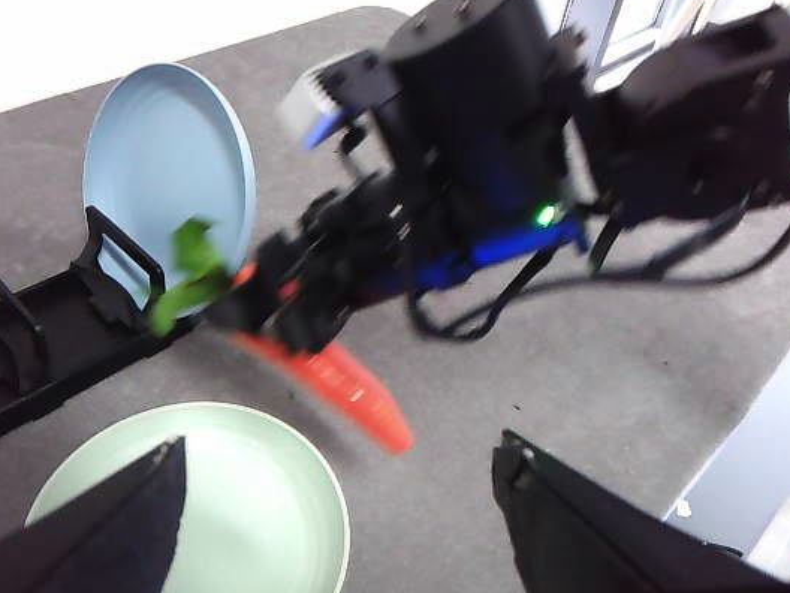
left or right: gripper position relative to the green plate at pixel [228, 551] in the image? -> right
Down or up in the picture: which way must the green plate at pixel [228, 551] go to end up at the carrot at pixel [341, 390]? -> up
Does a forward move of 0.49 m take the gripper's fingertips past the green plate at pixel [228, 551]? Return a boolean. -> True
